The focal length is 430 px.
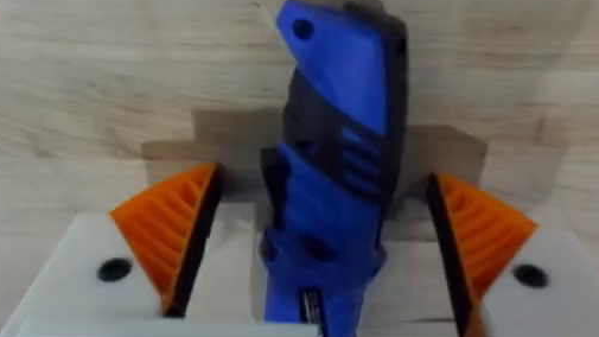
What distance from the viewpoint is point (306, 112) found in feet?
0.581

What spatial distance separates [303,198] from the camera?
17.0 cm

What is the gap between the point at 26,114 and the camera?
190 millimetres

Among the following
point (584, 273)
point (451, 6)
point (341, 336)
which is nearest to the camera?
point (584, 273)

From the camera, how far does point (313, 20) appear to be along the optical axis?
0.536ft

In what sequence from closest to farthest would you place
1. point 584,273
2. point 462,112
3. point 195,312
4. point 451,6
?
point 584,273
point 451,6
point 462,112
point 195,312

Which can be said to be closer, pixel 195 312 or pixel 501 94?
pixel 501 94

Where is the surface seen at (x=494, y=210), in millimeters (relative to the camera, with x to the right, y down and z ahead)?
(76, 16, 167)

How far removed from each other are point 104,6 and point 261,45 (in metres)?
0.061

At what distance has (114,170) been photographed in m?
0.204

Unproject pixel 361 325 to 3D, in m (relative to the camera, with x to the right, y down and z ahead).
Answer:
(0.037, 0.093, 0.258)

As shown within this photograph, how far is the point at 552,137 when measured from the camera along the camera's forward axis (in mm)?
191

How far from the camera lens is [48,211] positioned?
0.217 meters

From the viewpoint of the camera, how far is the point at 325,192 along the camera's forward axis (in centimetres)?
16.3

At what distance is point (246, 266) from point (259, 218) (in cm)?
3.3

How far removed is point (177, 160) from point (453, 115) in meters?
0.125

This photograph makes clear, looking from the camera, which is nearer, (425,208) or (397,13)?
(397,13)

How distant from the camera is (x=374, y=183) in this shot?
17.8 centimetres

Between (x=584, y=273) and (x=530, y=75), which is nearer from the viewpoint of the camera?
(x=584, y=273)

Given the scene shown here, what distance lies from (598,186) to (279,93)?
159 mm

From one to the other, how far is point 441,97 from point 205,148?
0.106 metres

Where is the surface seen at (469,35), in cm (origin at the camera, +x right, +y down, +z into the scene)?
(6.7, -5.3, 16.9)

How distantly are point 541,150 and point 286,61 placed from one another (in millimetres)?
122
